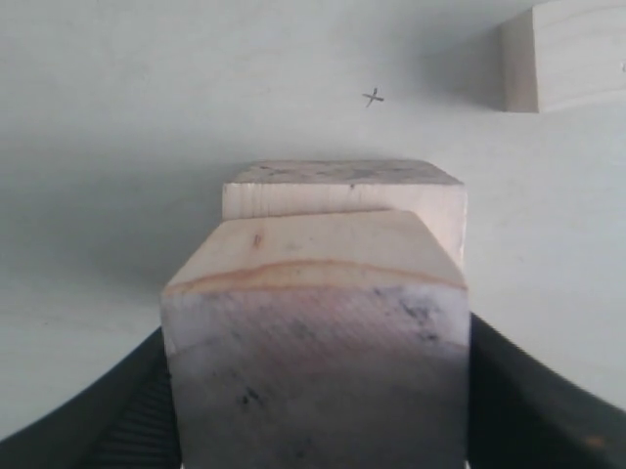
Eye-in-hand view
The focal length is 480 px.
Q1. Tell me how far into the scene the spot at pixel (x=257, y=422) sits, measured from the camera.
A. 48 mm
B. 73 mm
C. 31 mm
D. 20 mm
A1. B.

Q2. At what distance from the camera does the spot at pixel (x=563, y=275) appear?
A. 61 mm
B. 234 mm
C. 120 mm
D. 457 mm
A2. B.

Q3. Is the spot at pixel (x=476, y=410) set back farther from the camera than the spot at pixel (x=313, y=125)?
A. No
B. Yes
A3. A.

Q4. Find the distance between the spot at pixel (x=498, y=177) and the camera.
A. 227 mm
B. 442 mm
A4. A.

Q5. Guess how far the spot at pixel (x=258, y=335) is from the lens.
A. 175 mm
B. 91 mm
C. 24 mm
D. 47 mm
A5. B.

